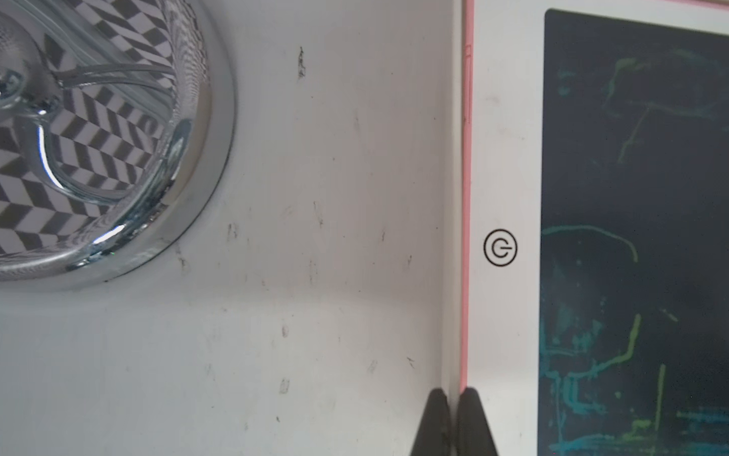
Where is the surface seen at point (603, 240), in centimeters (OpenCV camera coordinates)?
(9.4, 0.4, 12.0)

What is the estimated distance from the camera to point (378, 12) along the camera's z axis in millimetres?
191

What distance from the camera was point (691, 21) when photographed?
123 mm

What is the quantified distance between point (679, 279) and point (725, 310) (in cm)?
2.5

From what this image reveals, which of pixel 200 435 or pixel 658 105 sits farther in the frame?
pixel 200 435

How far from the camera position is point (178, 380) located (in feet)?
0.544

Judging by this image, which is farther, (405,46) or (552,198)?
(405,46)

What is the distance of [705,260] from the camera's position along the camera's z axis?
0.117 m

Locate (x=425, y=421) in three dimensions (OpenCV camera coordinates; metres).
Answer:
(0.015, 0.043, 0.077)

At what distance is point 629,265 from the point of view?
11.9 cm

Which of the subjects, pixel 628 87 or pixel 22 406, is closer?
pixel 628 87

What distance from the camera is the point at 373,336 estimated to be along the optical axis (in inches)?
6.32

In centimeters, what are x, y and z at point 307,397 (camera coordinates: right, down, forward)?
(-2.5, 7.4, 15.9)

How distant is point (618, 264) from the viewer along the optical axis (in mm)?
119

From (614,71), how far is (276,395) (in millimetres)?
193

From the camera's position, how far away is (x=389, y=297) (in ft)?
0.535

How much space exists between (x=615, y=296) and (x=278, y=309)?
148mm

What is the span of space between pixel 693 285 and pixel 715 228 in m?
0.024

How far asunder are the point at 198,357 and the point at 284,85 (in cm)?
13.1

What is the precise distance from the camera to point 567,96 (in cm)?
12.4

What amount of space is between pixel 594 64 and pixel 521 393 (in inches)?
4.91
